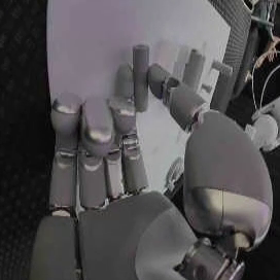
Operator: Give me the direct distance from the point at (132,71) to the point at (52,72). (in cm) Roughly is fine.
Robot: 7
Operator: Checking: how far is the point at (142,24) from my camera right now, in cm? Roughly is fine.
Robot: 11
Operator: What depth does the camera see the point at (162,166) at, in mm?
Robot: 292
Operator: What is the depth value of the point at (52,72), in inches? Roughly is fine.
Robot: 3
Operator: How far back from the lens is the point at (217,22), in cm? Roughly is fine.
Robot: 20
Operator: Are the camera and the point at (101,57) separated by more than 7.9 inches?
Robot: No.
